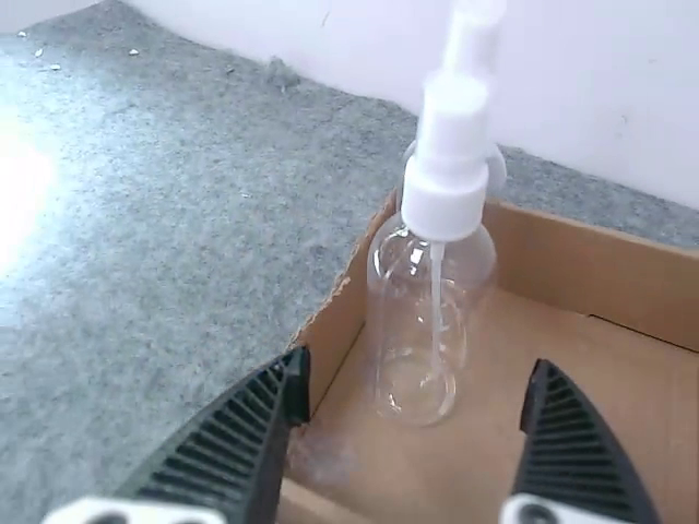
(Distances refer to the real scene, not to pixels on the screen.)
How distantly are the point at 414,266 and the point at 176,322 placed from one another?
0.153m

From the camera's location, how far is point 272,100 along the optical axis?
1.366 feet

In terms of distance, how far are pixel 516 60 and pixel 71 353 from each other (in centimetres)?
31.9

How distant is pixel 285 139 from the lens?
0.377 meters

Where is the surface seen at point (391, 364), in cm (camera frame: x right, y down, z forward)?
(1.5, 4.8, 23.4)

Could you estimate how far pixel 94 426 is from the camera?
0.718 ft

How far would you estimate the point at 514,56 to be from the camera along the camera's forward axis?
33.1cm

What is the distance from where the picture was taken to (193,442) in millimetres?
86

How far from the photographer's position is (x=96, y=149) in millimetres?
368

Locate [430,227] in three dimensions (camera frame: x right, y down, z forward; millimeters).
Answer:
(21, -10, 143)

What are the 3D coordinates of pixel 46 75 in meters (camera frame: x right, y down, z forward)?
(-0.285, -0.170, 0.447)

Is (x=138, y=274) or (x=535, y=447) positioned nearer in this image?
(x=535, y=447)

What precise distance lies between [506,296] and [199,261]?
175 mm

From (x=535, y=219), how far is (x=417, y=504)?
5.32 inches

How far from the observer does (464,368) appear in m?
0.238

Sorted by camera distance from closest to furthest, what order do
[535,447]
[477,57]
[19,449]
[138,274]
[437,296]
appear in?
[535,447]
[437,296]
[19,449]
[138,274]
[477,57]

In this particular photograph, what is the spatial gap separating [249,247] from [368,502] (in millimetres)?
160

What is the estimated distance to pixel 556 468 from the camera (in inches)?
3.44

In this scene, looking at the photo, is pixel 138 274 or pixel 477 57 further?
pixel 477 57

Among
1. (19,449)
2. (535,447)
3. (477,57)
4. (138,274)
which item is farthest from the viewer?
(477,57)

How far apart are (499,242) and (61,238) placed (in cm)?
25.8

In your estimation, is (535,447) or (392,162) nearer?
(535,447)

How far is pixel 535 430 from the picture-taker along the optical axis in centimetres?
9.8
